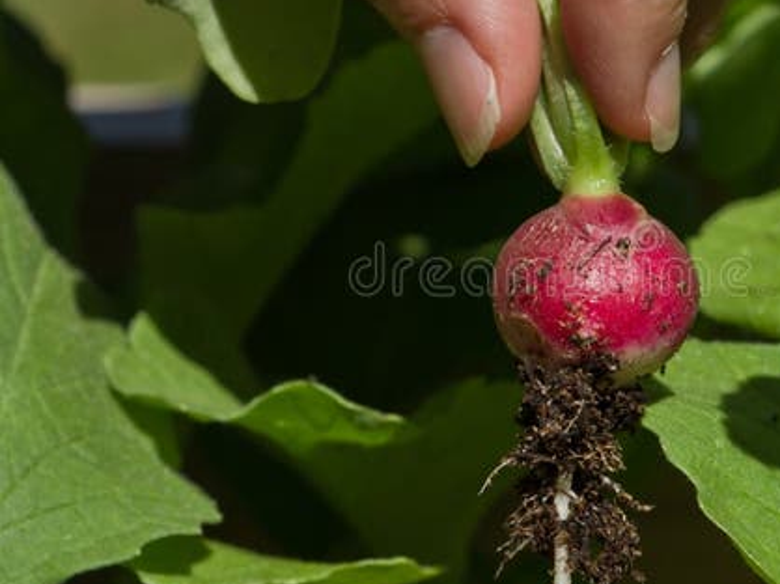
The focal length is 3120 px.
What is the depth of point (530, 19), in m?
0.42
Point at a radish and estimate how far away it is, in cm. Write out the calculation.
Position in the image: (596, 286)
Edges: (495, 275), (696, 297)
Size in the image = √((696 - 495)² + (297 - 275)²) = 202 px
Actual size ≈ 2.8 cm
Depth = focal length × actual size / size in the image = 3120 × 2.8 / 202 = 43.2 cm
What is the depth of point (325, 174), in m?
0.52
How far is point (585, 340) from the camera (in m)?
0.42
